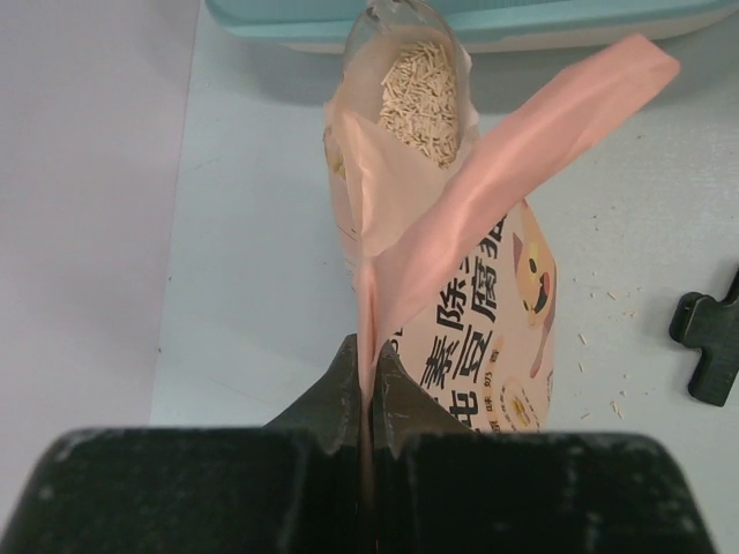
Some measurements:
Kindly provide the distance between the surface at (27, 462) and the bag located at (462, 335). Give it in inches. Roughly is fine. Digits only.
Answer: 19
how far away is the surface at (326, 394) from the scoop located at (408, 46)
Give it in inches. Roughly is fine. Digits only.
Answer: 6
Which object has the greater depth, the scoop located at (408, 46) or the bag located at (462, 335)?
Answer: bag
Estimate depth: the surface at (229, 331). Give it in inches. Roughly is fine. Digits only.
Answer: 20
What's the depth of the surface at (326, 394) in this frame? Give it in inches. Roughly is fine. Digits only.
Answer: 4
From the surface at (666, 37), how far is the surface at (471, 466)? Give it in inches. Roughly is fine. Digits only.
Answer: 15
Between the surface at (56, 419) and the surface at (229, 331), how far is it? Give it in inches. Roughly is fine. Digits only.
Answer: 8
